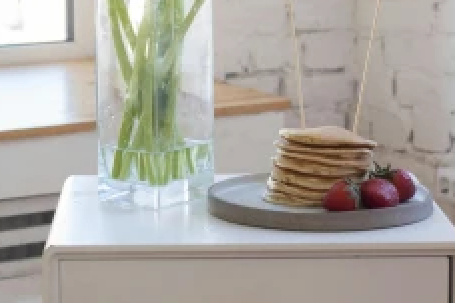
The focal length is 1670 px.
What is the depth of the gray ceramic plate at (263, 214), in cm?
163.2
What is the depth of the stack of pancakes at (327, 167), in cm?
166.6
